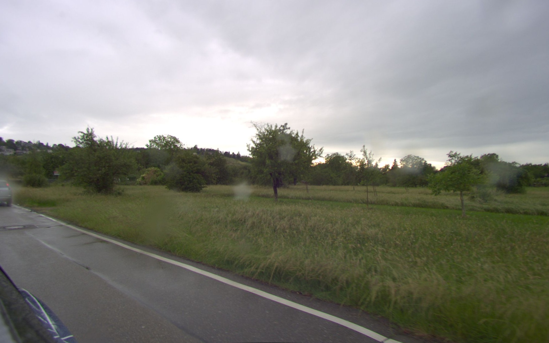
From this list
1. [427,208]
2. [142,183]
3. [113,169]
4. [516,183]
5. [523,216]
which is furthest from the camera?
[142,183]

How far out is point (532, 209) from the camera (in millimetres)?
15924

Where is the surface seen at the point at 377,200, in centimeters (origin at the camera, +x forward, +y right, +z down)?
(2273, 856, 235)

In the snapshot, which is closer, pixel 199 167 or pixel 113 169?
pixel 113 169

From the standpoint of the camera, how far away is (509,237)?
7.12m

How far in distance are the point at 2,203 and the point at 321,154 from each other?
2035cm

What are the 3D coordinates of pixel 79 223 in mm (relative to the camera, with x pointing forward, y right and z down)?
(10197, -6820, 1848)

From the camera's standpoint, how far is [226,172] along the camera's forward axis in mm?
67112

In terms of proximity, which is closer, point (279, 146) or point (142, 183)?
point (279, 146)

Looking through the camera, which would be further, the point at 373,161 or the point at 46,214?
the point at 373,161

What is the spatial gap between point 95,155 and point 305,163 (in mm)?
16577

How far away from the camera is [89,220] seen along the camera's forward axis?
9432 mm

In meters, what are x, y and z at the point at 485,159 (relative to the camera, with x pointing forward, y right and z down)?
(34.52, 26.04, -1.35)

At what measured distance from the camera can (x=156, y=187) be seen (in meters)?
48.3

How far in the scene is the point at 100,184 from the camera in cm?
2356

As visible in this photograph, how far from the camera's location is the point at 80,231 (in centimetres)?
918

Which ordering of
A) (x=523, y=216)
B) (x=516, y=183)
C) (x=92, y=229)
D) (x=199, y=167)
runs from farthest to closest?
(x=516, y=183) > (x=199, y=167) > (x=523, y=216) > (x=92, y=229)

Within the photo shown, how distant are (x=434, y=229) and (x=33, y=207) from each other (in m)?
21.1

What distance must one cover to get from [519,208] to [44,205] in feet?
93.2

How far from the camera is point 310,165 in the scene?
843 inches

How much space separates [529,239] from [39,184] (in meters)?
44.9

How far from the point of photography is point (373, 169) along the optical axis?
16.8 meters

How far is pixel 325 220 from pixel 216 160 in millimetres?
62945
